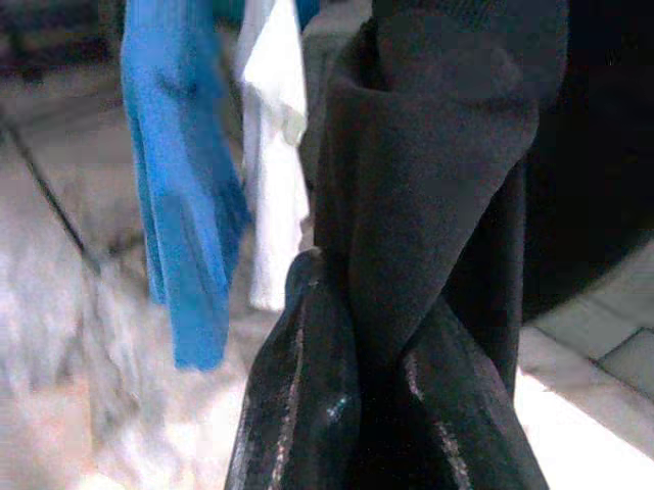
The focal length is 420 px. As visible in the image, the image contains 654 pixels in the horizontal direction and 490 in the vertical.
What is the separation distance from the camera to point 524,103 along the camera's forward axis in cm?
7.1

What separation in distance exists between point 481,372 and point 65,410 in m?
0.97

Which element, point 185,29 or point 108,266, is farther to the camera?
point 108,266

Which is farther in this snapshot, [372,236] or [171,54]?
[171,54]

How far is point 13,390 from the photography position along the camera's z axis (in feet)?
2.69

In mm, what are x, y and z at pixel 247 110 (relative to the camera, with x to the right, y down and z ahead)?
(-115, -193, 580)

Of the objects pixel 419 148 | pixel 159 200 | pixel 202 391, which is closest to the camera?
pixel 419 148

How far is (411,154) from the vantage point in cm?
6.1

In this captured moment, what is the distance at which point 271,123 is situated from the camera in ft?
1.87

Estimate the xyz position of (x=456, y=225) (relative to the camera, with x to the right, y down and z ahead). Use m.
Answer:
(0.019, -0.003, 0.063)

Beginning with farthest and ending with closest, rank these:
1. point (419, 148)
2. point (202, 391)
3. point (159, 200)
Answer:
point (202, 391) > point (159, 200) > point (419, 148)

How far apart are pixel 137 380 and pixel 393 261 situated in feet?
3.07

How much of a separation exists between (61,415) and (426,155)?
97.6 centimetres

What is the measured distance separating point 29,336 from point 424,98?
3.581ft

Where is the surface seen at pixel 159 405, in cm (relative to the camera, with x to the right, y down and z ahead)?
(-34.1, 32.3, 82.7)

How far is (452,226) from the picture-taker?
0.06 m

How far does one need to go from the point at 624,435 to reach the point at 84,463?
3.608 ft

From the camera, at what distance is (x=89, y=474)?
739 millimetres

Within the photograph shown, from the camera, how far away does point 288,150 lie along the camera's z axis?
0.63 metres

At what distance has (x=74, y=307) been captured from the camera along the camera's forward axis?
954mm

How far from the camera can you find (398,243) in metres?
0.06

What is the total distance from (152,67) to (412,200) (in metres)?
0.53
